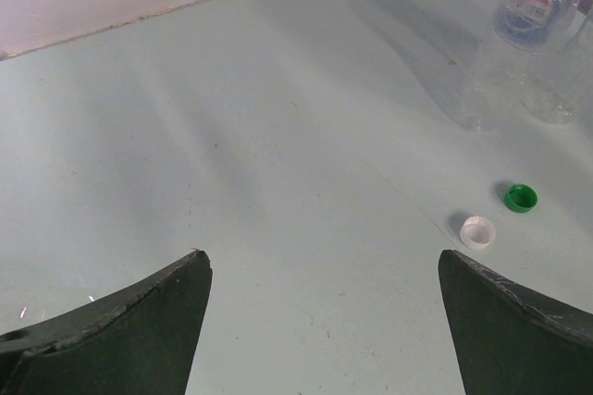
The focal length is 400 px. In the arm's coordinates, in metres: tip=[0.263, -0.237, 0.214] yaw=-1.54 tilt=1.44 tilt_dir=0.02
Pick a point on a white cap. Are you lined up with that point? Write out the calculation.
White cap: at (478, 230)
Where the gripper would land if it went straight down: (310, 366)
Gap right in the image ~ 0.163 m
Gap up in the image ~ 0.126 m
Image right, in the arm's axes = (cos(yaw), sin(yaw)) = (cos(-1.54), sin(-1.54)) = (0.031, -1.000)
Image up, in the arm's axes = (-sin(yaw), cos(yaw)) = (1.000, 0.031)
Move = gap right * image right + gap up * image up = 0.163 * (0.031, -1.000) + 0.126 * (1.000, 0.031) = (0.131, -0.159) m
New position = tip + move = (0.263, -0.237) + (0.131, -0.159) = (0.394, -0.396) m
Distance to move = sqrt(0.131**2 + (-0.159)**2) = 0.206 m
Lined up (within 0.02 m)? 0.206 >= 0.02, so no
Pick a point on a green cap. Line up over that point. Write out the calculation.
Green cap: at (519, 197)
Where the gripper would land if it went straight down: (310, 366)
Gap right in the image ~ 0.215 m
Gap up in the image ~ 0.167 m
Image right, in the arm's axes = (cos(yaw), sin(yaw)) = (cos(-1.54), sin(-1.54)) = (0.031, -1.000)
Image up, in the arm's axes = (-sin(yaw), cos(yaw)) = (1.000, 0.031)
Move = gap right * image right + gap up * image up = 0.215 * (0.031, -1.000) + 0.167 * (1.000, 0.031) = (0.174, -0.210) m
New position = tip + move = (0.263, -0.237) + (0.174, -0.210) = (0.437, -0.447) m
Distance to move = sqrt(0.174**2 + (-0.210)**2) = 0.273 m
Lined up before the move (within 0.02 m)? 0.273 >= 0.02, so no
